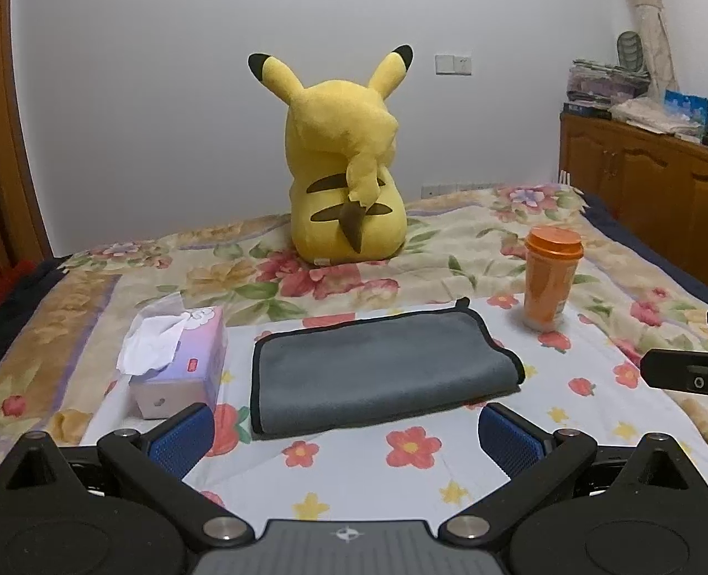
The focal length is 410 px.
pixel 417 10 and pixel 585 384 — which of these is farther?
pixel 417 10

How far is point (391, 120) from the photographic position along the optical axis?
0.724 meters

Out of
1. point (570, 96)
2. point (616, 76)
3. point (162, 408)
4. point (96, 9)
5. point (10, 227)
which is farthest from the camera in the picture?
point (570, 96)

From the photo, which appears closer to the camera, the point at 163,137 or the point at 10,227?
the point at 10,227

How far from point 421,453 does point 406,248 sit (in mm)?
559

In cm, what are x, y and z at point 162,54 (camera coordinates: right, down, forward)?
(-79.1, -98.8, 138.4)

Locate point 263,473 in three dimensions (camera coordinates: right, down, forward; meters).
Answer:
(-0.086, 0.175, 0.354)

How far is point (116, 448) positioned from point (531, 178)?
217.0 cm

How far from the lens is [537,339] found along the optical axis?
1.726 feet

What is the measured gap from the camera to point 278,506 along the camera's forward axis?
32.0 centimetres

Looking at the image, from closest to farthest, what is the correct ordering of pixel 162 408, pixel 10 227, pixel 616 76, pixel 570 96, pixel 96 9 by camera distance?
pixel 162 408 < pixel 10 227 < pixel 96 9 < pixel 616 76 < pixel 570 96

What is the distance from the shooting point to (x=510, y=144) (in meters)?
1.830

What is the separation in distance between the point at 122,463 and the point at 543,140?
2.177 meters

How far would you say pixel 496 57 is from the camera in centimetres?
162.0

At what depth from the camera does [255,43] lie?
145.1 centimetres

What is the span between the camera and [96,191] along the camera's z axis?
62.07 inches

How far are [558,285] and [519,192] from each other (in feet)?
2.361

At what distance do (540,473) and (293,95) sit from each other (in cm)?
75.3

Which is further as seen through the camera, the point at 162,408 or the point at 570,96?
the point at 570,96

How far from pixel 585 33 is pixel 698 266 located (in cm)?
132.9

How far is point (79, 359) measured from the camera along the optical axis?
531mm

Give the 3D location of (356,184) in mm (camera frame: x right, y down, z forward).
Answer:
(4, -184, 725)

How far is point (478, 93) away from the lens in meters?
1.698
